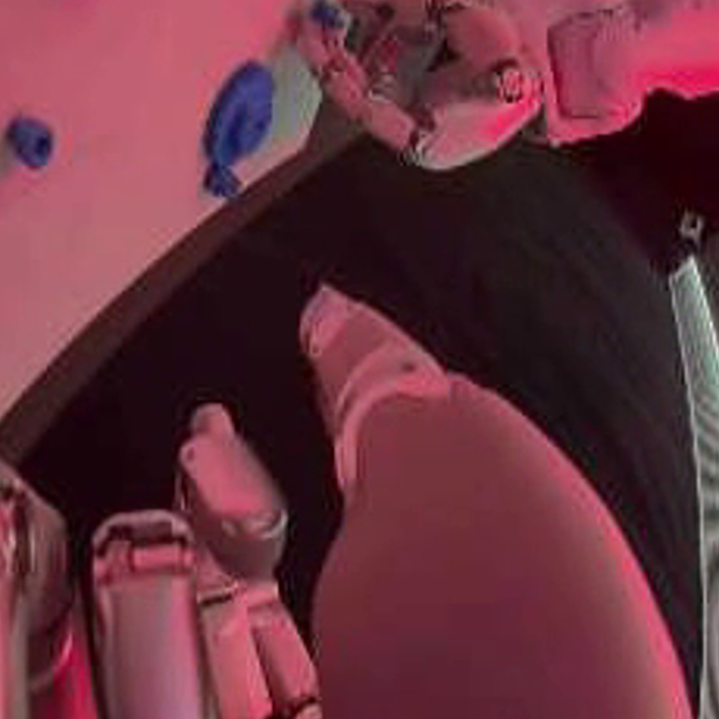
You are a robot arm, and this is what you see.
Query: Would the spot at (x=10, y=279) be farther from the viewpoint than the spot at (x=120, y=342)?
Result: no
Query: From where this photo was taken, how far away is the spot at (x=204, y=229)? Use centimetres. Number only.
Result: 35.5
Query: Quick one: depth of the spot at (x=220, y=267)? Use centimetres. Number only.
Result: 40.0
Query: ok so the spot at (x=23, y=289) and the spot at (x=257, y=85), which one is further away from the camera in this shot
Result: spot at (x=257, y=85)
Query: The spot at (x=236, y=117) is how far from the camera? Use centimetres. Number only.
Result: 25.9
Query: What's the spatial distance between the spot at (x=23, y=289) and the spot at (x=236, y=117)? Use centimetres. Number only.
Result: 15.6
